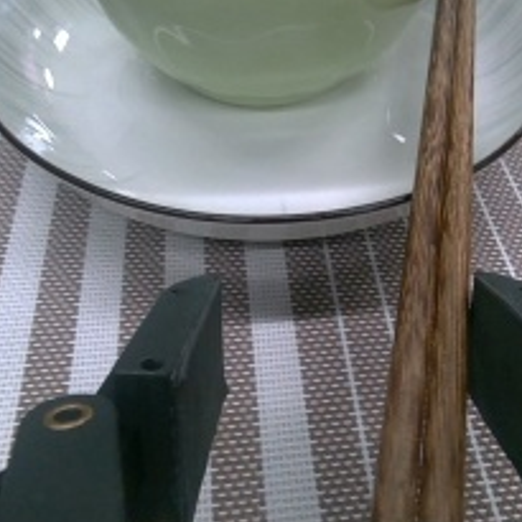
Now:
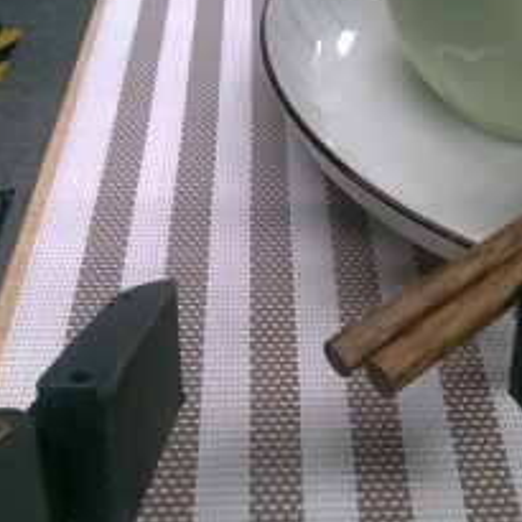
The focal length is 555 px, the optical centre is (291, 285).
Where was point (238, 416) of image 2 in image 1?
out of view
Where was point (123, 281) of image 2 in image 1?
out of view
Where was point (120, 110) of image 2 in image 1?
out of view
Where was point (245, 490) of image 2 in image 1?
out of view
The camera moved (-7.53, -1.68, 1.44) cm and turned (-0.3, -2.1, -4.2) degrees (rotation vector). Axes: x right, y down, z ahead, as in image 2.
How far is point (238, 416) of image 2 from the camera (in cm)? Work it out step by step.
Match in image 1: out of view, so can't triangulate
Depth ≈ 12.5 cm
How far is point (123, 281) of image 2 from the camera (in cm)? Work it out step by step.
Match in image 1: out of view, so can't triangulate
Depth ≈ 14.5 cm
